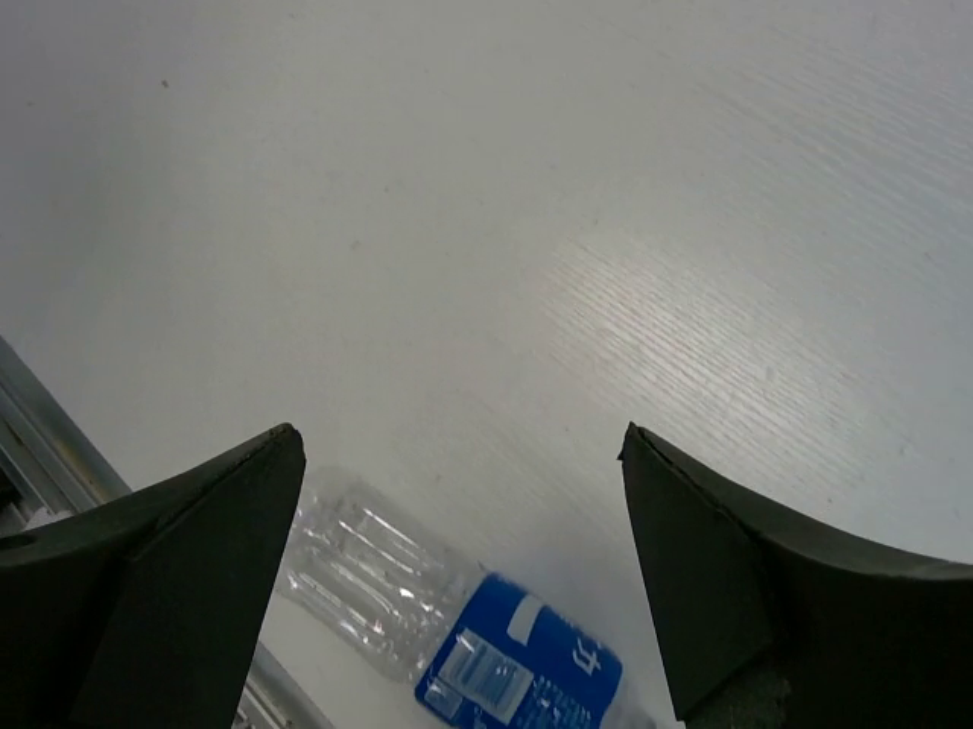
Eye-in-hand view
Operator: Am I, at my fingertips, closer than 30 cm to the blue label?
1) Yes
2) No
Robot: 1
